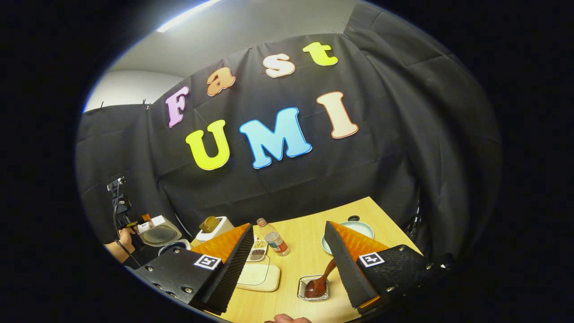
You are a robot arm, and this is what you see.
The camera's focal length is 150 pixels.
Compute the norm of the vector from the surface at (400, 134) to the surface at (343, 215). Measure in inches. Answer in JSON.
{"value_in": 25.1}

Quick sanity check: the surface at (324, 208) more than 50 inches out from the camera? Answer in JSON.
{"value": false}

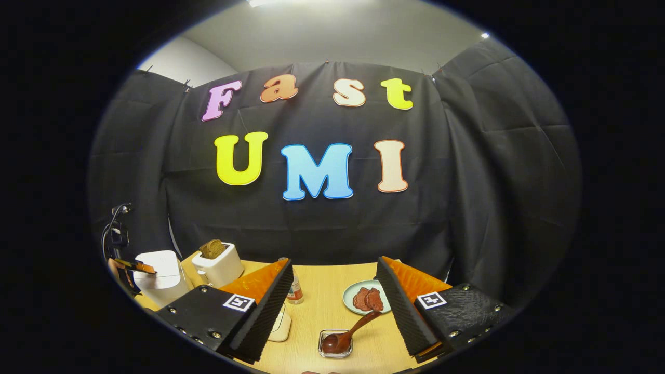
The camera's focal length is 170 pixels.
Compute the norm of the vector from the surface at (328, 312) to the surface at (280, 87). Measure in inches. Answer in JSON.
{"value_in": 48.3}

Quick sanity check: the surface at (280, 87) more than 44 inches out from the camera? Answer in JSON.
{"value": false}

